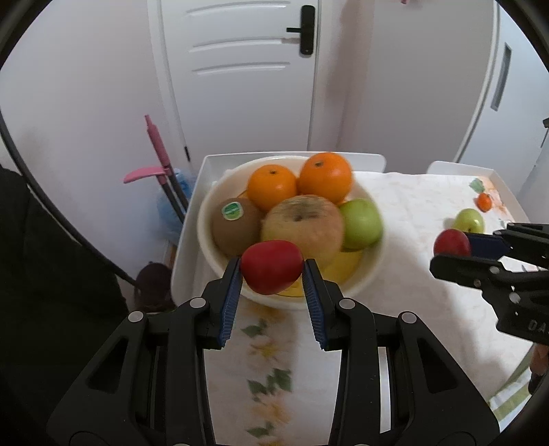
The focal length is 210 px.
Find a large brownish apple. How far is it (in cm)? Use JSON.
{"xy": [304, 225], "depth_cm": 15.9}
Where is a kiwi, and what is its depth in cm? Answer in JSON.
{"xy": [235, 225], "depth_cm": 19.2}
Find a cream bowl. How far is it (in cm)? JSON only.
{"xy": [206, 220], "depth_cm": 20.6}
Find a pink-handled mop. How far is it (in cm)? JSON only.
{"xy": [156, 144], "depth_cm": 34.0}
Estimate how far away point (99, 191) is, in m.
0.511
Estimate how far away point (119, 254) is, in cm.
60.7
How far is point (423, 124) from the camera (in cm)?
47.3
